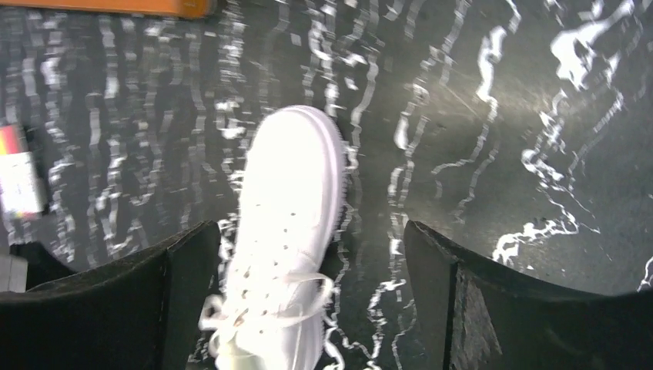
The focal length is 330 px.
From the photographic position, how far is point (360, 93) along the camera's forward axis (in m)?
0.295

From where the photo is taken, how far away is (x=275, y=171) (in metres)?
0.277

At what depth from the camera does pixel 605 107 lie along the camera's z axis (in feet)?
0.752

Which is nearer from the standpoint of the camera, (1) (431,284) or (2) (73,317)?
(2) (73,317)

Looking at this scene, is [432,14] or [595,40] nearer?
[595,40]

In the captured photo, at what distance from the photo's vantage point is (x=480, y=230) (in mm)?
275

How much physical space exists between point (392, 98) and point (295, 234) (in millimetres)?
141

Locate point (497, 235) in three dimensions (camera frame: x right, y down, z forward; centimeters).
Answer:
(13.9, 3.8, 27.1)

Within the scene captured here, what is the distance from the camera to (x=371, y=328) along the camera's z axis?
33.1 cm

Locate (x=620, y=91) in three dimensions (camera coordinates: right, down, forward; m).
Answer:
(0.199, -0.066, 0.224)

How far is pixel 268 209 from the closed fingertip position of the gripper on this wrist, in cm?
13.2

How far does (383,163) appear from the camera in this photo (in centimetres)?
29.8

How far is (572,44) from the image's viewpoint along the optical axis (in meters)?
0.230

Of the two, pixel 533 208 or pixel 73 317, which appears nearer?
pixel 73 317

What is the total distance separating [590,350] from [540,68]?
0.817 feet

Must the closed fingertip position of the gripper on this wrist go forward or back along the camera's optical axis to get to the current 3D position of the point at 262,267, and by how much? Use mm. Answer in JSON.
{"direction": "forward", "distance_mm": 115}

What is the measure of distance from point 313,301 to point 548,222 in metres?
0.198

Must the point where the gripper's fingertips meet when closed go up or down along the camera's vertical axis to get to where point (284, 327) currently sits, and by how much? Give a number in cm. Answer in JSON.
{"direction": "down", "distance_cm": 9.0}

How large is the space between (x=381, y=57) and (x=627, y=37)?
0.166 meters

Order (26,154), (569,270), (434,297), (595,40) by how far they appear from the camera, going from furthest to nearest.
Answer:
(26,154) → (569,270) → (595,40) → (434,297)

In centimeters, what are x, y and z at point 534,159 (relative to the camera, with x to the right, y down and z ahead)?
(15.7, -2.2, 25.1)

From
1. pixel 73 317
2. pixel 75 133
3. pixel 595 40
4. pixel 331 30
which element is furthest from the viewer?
pixel 75 133

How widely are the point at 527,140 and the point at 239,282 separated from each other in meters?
0.251

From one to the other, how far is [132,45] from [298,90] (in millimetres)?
229

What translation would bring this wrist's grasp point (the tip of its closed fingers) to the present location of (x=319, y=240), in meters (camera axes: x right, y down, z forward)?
(0.001, 0.025, 0.124)

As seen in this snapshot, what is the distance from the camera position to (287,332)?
26.5 centimetres

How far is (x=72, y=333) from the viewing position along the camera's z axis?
0.061m
